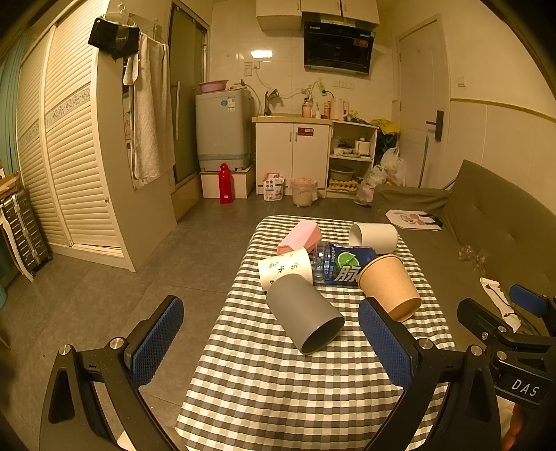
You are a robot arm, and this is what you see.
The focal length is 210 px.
Point (x=196, y=206) has a depth from the camera of 1.957 m.
From the viewpoint of this photo, point (x=361, y=256) is 0.344 m away.
Point (x=87, y=213) lies at a distance from point (x=350, y=240) of about 1.439 m.
The photo places point (x=397, y=227) at a depth of 0.981 m.
Point (x=239, y=359) lies at roughly 0.248 m from the camera.
Looking through the camera, point (x=350, y=240) is about 0.476 m away.
